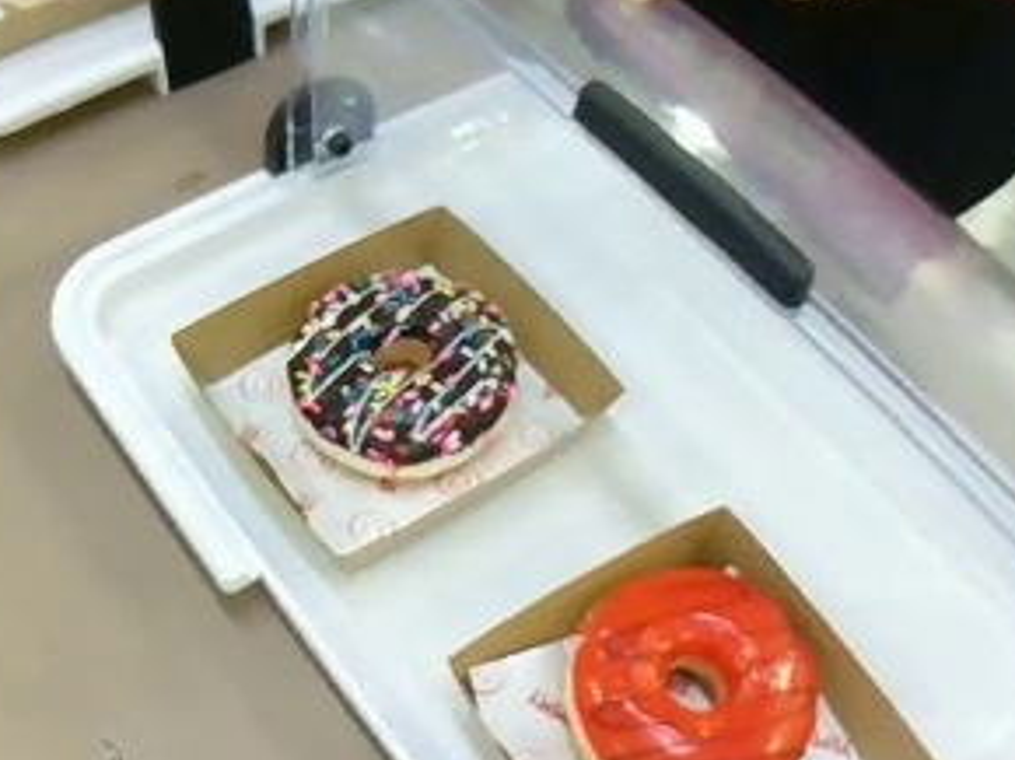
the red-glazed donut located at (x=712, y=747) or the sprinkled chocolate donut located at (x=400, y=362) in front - the red-glazed donut
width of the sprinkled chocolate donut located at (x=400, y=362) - 3.5 inches
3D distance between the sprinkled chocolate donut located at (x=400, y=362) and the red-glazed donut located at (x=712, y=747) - 7.7 inches
